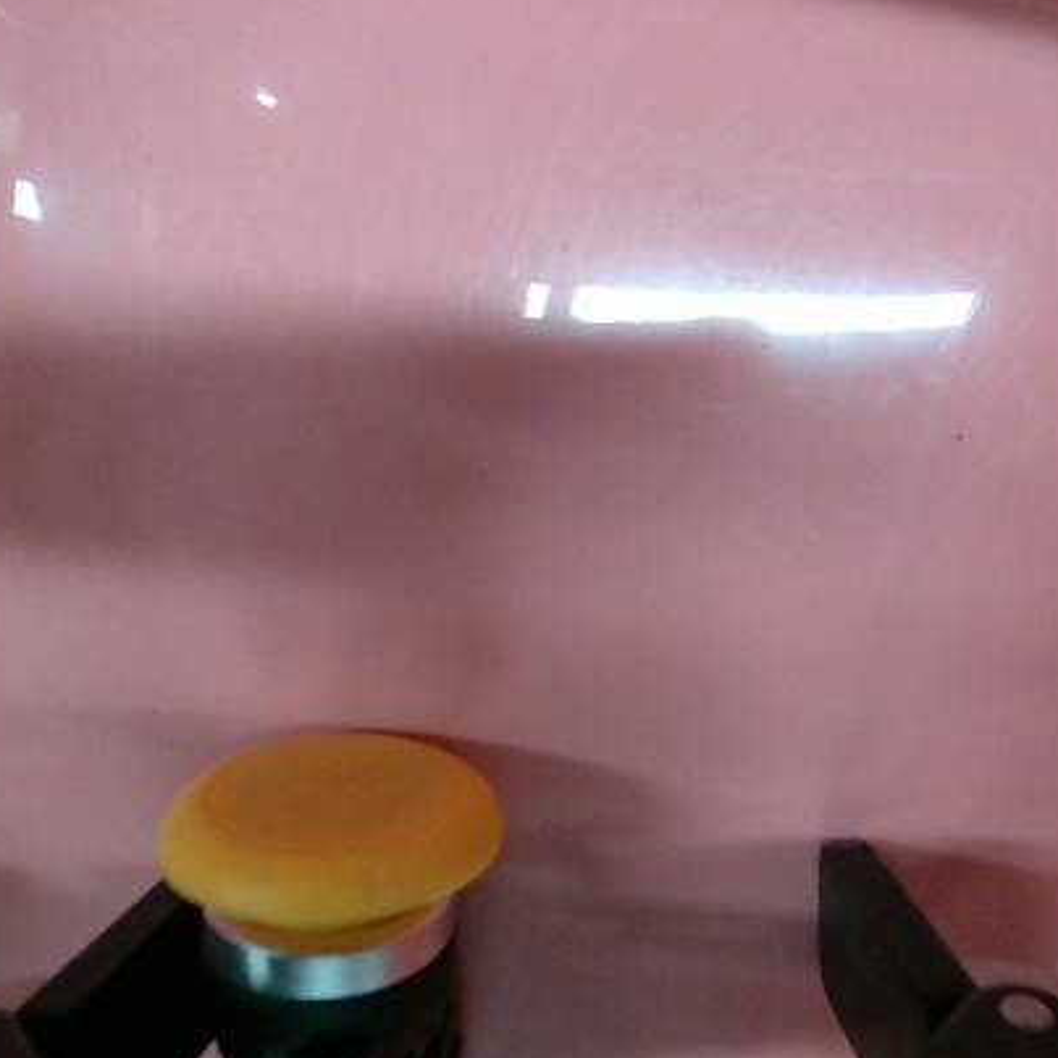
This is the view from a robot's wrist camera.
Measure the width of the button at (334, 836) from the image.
Approx. 4.0 cm
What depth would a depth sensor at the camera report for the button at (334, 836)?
Approx. 11.8 cm
